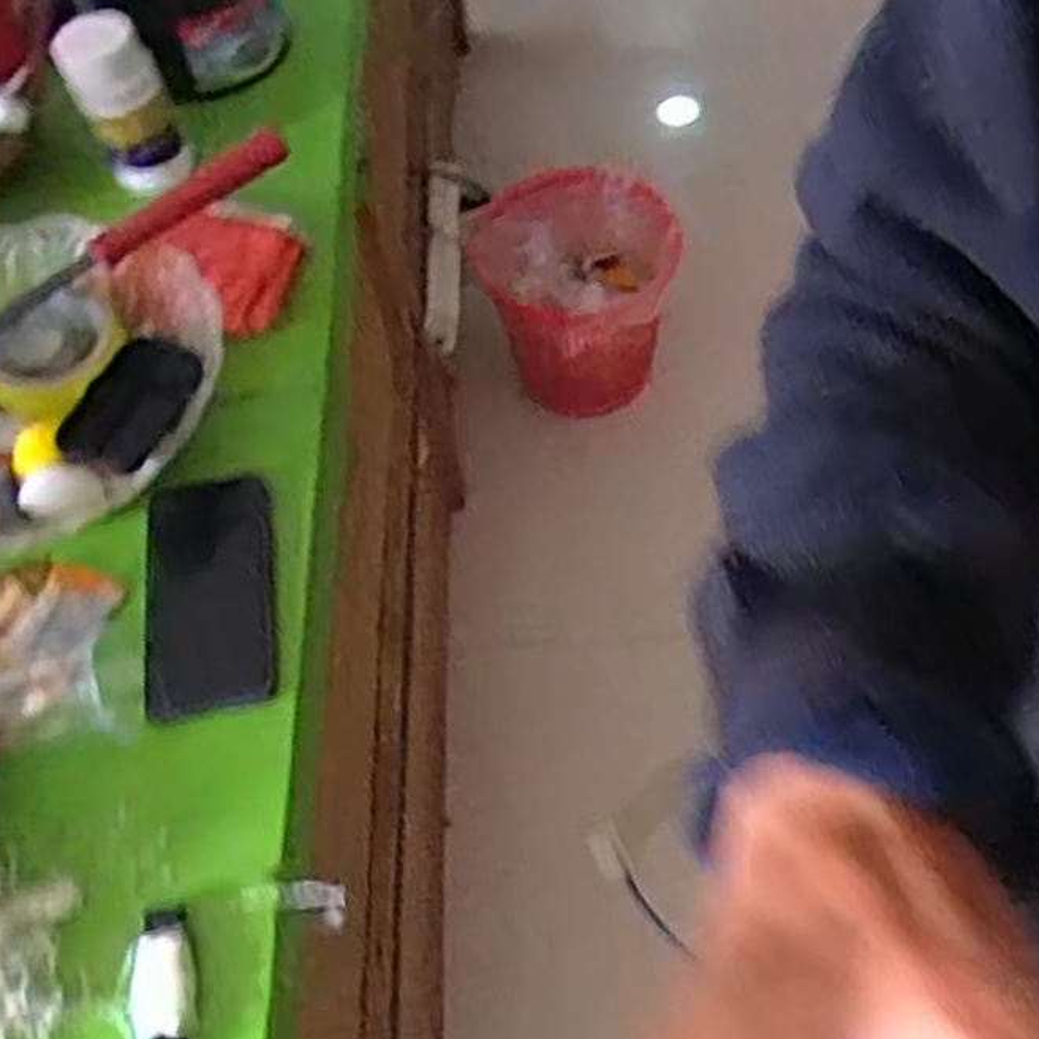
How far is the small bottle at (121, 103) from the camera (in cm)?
86.0
